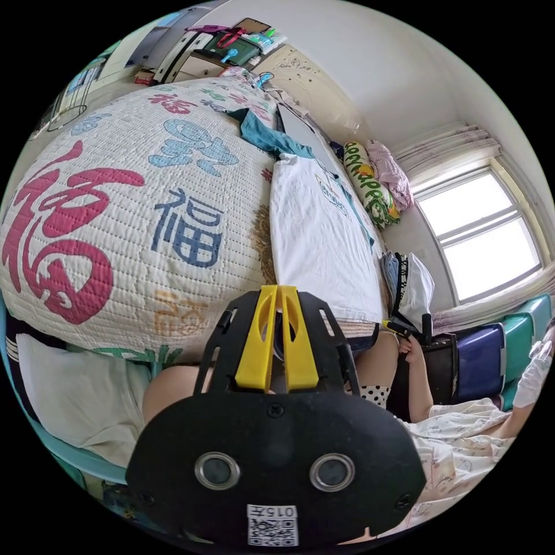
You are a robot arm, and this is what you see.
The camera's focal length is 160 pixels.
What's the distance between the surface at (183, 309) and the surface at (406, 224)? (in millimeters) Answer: Roughly 2757 mm.
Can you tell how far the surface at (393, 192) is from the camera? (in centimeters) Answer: It's roughly 157.2 cm from the lens.
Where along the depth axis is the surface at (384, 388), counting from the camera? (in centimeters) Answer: Depth: 57.0 cm.
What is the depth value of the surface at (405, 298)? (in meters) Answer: The camera is 0.919 m from the surface at (405, 298).
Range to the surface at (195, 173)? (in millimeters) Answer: Maybe 248 mm.
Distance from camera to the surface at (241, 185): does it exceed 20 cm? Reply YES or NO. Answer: YES
